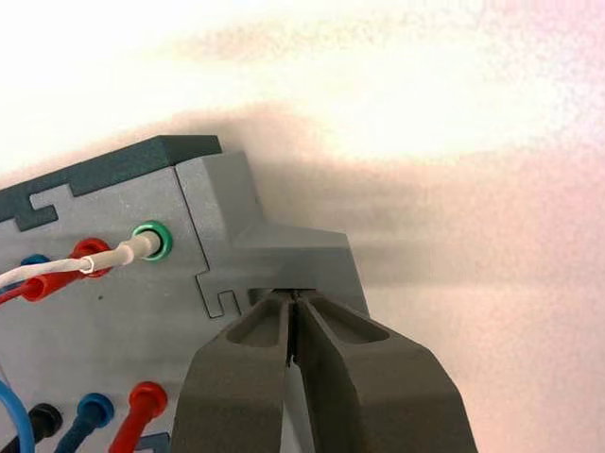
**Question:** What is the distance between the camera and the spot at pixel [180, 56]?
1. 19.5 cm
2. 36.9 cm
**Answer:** 1.

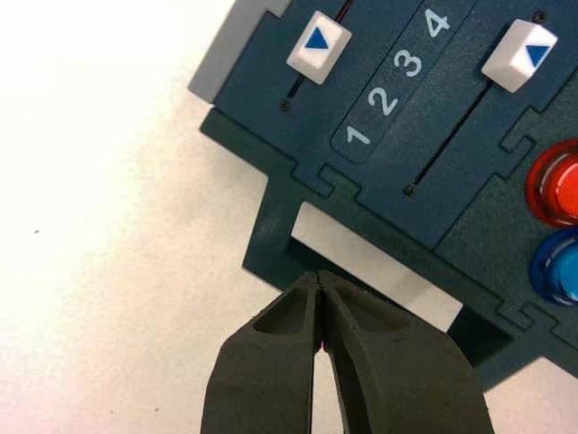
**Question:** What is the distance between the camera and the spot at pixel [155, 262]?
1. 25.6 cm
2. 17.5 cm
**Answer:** 1.

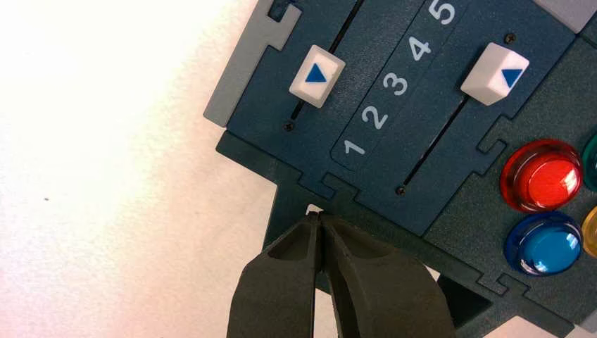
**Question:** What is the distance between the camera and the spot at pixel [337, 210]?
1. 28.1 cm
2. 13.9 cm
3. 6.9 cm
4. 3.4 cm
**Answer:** 2.

